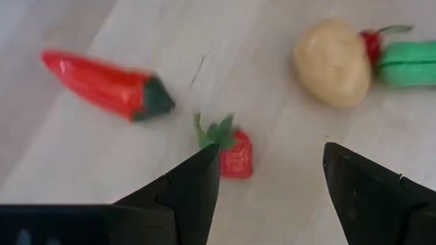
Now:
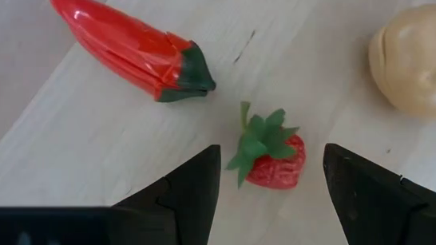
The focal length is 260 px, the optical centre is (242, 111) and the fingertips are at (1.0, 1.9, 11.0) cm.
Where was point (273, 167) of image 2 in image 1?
[224, 157]
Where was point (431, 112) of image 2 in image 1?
[345, 102]
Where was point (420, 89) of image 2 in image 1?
[332, 85]
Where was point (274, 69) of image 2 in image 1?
[223, 84]
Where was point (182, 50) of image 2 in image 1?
[144, 82]
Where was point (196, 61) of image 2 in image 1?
[156, 88]
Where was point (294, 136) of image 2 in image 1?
[238, 131]
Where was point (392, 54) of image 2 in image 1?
[308, 61]
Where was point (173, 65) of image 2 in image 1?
[138, 94]
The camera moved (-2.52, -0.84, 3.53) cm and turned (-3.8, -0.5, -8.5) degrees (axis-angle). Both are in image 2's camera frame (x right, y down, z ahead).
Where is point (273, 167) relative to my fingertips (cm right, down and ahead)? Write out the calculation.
Match in image 1: (224, 157)
Lens distortion: small
With the camera's turn undone = (224, 157) rotated by (3.8, 0.5, 8.5) degrees = (221, 136)
Shift in x = 221 - 273 = -52 px
Pixels from centre = 221 - 242 = -21 px
Depth = (focal length * move right - pixels from centre * move ahead) / shift = (260 * (-2.52) - (-21) * 3.53) / (-52) = (-655.2 - (-74.13)) / (-52) = -581.07 / (-52) = 11.2 cm
Right of the camera = (x - centre x) * depth / focal length = (273 - 242) * 11.2 / 260 = 1.3 cm
Down from the camera = (y - centre y) * depth / focal length = (167 - 111) * 11.2 / 260 = 2.4 cm
From the fingertips = (right, down, depth) - fingertips = (1.3, 2.4, 11.2) - (1.0, 1.9, 11.0) = (0.3, 0.5, 0.2) cm
Is that point where the fingertips would close? yes
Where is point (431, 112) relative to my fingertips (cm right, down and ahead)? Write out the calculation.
Match in image 1: (345, 102)
Lens distortion: small
With the camera's turn undone = (345, 102) rotated by (3.8, 0.5, 8.5) degrees = (349, 100)
Shift in x = 349 - 431 = -82 px
Pixels from centre = 349 - 242 = 107 px
Depth = (focal length * move right - pixels from centre * move ahead) / shift = (260 * (-2.52) - 107 * 3.53) / (-82) = (-655.2 - 377.71) / (-82) = -1032.91 / (-82) = 12.6 cm
Right of the camera = (x - centre x) * depth / focal length = (431 - 242) * 12.6 / 260 = 9.2 cm
Down from the camera = (y - centre y) * depth / focal length = (112 - 111) * 12.6 / 260 = 0.0 cm
From the fingertips = (right, down, depth) - fingertips = (9.2, 0.0, 12.6) - (1.0, 1.9, 11.0) = (8.2, -1.9, 1.6) cm
Is that point where the fingertips would close? no
